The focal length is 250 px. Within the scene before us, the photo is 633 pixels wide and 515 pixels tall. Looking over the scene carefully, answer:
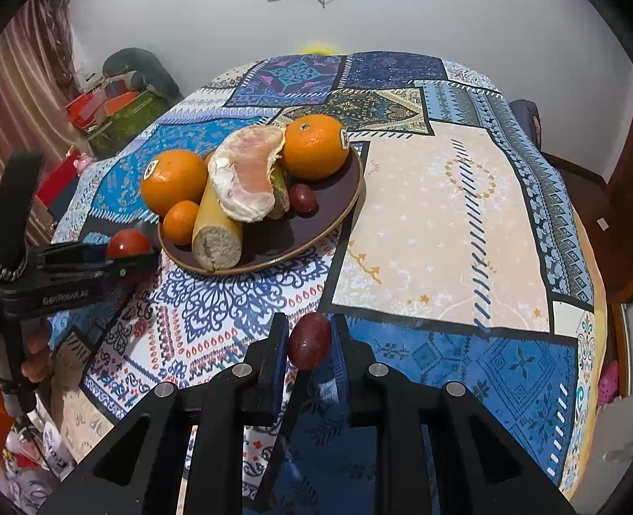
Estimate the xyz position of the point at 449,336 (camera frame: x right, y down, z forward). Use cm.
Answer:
(8.1, 4.7, 13.4)

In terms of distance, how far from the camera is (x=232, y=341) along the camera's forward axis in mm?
148

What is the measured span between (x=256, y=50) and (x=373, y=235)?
136.4 centimetres

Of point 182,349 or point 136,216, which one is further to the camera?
point 136,216

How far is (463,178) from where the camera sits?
0.662 feet

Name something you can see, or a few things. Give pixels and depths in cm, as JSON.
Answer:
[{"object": "plum", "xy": [310, 346], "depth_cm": 10.9}]

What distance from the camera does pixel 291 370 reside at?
0.137 metres

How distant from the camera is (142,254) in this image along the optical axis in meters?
0.173

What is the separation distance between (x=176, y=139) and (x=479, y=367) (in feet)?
1.603

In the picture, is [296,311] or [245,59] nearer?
[296,311]

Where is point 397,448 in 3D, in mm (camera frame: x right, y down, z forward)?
(20, 45, 46)

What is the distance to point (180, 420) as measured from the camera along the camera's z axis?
5.8 cm

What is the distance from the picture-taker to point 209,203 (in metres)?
0.161

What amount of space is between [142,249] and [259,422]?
0.623 ft

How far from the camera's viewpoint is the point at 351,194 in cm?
18.6

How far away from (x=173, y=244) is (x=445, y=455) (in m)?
0.224

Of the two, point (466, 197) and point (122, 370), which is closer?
point (122, 370)

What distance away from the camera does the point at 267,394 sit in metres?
0.069
